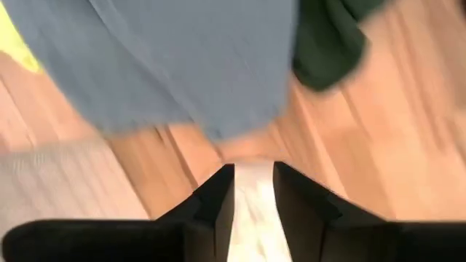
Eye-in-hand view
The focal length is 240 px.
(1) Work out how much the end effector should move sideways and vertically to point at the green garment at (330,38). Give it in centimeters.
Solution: right 9.8, up 6.5
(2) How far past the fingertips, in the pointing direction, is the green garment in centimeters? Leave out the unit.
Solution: 19.0
